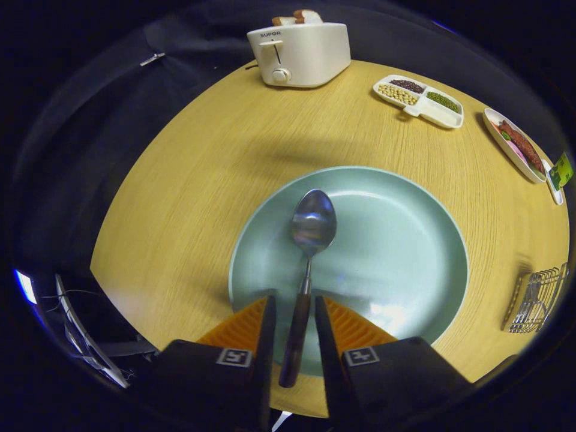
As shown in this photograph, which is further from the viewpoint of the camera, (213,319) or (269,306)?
(213,319)

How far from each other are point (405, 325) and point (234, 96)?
481 mm

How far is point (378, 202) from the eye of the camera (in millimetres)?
170

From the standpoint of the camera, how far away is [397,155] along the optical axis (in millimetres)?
197

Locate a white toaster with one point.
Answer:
(301, 53)

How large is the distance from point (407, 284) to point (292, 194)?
0.14m

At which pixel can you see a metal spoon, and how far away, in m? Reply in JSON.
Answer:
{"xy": [311, 228], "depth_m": 0.164}

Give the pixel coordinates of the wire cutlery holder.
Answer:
[537,293]

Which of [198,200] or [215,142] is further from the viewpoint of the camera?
[215,142]

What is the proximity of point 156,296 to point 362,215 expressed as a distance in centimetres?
25.8

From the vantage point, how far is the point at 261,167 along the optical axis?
223 mm

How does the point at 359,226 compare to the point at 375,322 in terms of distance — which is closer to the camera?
the point at 375,322

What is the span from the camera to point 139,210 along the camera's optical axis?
244mm

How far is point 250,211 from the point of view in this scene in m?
0.20

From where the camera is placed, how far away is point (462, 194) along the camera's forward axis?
0.16 metres

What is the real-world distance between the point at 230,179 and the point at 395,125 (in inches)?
9.34

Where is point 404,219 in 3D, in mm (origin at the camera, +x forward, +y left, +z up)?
(160, -108, -2)

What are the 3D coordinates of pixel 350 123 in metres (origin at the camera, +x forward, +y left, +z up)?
(0.230, -0.082, 0.144)

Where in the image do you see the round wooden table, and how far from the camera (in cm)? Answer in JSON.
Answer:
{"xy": [190, 197], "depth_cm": 22.8}

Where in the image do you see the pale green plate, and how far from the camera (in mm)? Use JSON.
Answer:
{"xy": [418, 240], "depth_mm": 149}

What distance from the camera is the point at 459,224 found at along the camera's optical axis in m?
0.15

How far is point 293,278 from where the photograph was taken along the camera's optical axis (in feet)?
0.52
